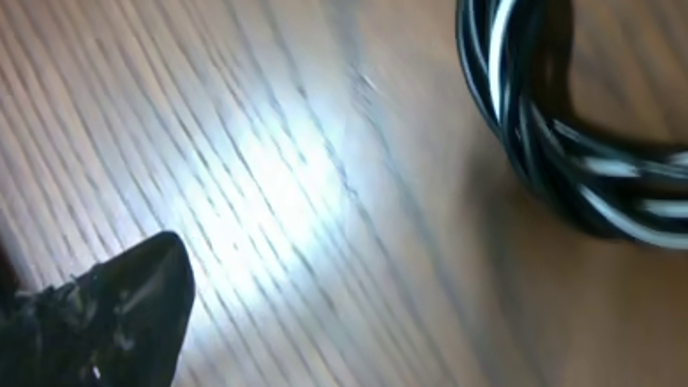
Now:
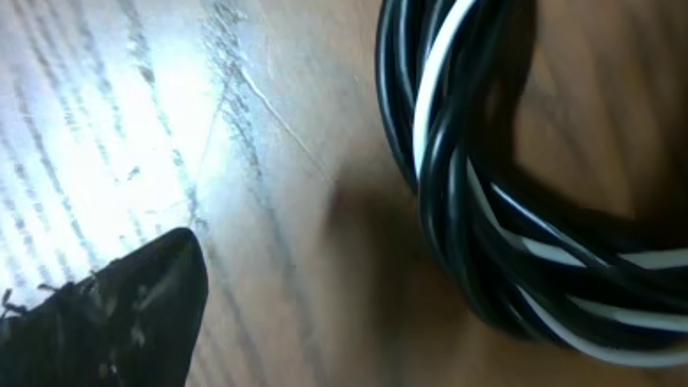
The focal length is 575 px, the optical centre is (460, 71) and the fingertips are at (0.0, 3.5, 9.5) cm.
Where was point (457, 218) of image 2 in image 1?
[531, 148]
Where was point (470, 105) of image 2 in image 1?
[527, 65]
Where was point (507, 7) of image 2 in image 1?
out of view
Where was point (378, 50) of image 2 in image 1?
[458, 40]
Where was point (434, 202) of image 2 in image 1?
[511, 138]
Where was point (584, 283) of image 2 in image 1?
[639, 188]
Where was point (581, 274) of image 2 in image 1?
[635, 182]
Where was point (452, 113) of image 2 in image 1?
[513, 70]
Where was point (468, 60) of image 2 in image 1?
[519, 32]
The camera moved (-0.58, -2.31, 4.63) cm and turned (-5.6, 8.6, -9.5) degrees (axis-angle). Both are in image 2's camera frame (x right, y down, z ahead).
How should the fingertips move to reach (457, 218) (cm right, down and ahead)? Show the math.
Same point in image 1: (531, 148)
Lens distortion: small
With the camera's turn undone = (531, 148) rotated by (5.6, -8.6, 9.5) degrees = (436, 95)
Parallax in y = 95 - 218 = -123 px
Pixels from centre = 95 - 71 = 24 px
Depth = (focal length * move down - pixels from centre * move ahead) / parallax = (575 * (-2.31) - 24 * 4.63) / (-123) = (-1328.25 - 111.12) / (-123) = -1439.37 / (-123) = 11.7 cm
Right of the camera = (x - centre x) * depth / focal length = (457 - 460) * 11.7 / 575 = -0.1 cm
Down from the camera = (y - centre y) * depth / focal length = (218 - 71) * 11.7 / 575 = 3.0 cm
From the fingertips = (right, down, depth) - fingertips = (-0.1, 3.0, 11.7) - (0.0, 3.5, 9.5) = (-0.1, -0.5, 2.2) cm
Between the fingers? no
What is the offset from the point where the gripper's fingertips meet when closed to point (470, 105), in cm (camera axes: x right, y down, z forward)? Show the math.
Same point in image 1: (527, 65)
Lens distortion: small
With the camera's turn undone = (527, 65) rotated by (5.6, -8.6, 9.5) degrees = (446, 13)
Parallax in y = 13 - 105 = -92 px
Pixels from centre = 13 - 71 = -58 px
Depth = (focal length * move down - pixels from centre * move ahead) / parallax = (575 * (-2.31) - (-58) * 4.63) / (-92) = (-1328.25 - (-268.54)) / (-92) = -1059.71 / (-92) = 11.5 cm
Right of the camera = (x - centre x) * depth / focal length = (470 - 460) * 11.5 / 575 = 0.2 cm
Down from the camera = (y - centre y) * depth / focal length = (105 - 71) * 11.5 / 575 = 0.7 cm
From the fingertips = (right, down, depth) - fingertips = (0.2, 0.7, 11.5) - (0.0, 3.5, 9.5) = (0.2, -2.8, 2.0) cm
Between the fingers? no
